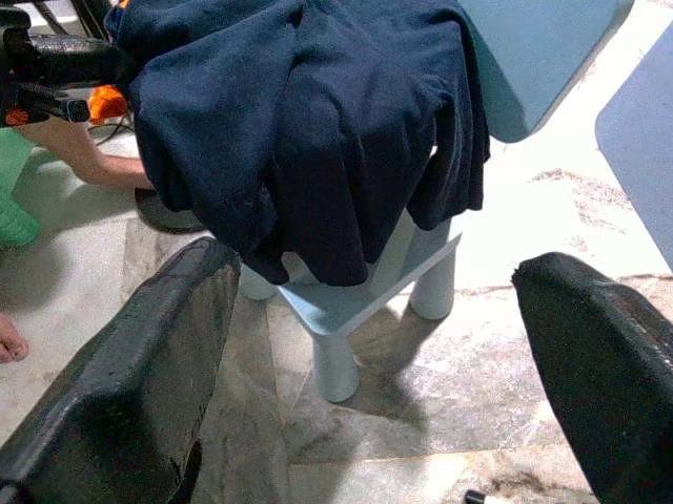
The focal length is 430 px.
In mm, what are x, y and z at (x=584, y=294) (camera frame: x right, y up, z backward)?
(45, -8, -76)

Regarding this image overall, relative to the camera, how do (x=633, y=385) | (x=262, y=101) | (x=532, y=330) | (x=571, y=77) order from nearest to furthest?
(x=633, y=385), (x=532, y=330), (x=262, y=101), (x=571, y=77)

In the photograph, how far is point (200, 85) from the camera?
0.923 feet

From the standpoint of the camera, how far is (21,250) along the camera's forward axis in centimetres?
98.8

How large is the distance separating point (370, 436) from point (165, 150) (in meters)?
0.624

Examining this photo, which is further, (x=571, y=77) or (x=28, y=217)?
(x=28, y=217)

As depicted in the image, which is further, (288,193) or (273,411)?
(273,411)

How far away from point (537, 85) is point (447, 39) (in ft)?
0.373

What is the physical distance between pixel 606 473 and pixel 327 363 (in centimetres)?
60.8

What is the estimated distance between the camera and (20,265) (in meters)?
0.966

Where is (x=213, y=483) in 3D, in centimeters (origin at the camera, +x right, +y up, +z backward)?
(-21.1, -40.2, -71.5)

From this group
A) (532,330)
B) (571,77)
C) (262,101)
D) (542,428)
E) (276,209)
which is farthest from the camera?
(542,428)

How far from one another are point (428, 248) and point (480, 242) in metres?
0.352

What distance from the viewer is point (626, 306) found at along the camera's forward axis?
0.233ft

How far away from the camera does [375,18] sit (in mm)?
372

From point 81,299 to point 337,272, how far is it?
74.7 centimetres

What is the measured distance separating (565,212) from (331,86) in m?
0.817

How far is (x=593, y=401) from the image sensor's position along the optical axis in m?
0.075

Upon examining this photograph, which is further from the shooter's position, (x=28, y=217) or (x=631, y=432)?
(x=28, y=217)

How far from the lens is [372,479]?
700 millimetres

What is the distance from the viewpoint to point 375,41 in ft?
1.167

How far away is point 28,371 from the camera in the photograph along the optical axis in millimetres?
836

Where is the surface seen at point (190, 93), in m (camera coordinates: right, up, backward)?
(-0.097, 0.102, -0.277)
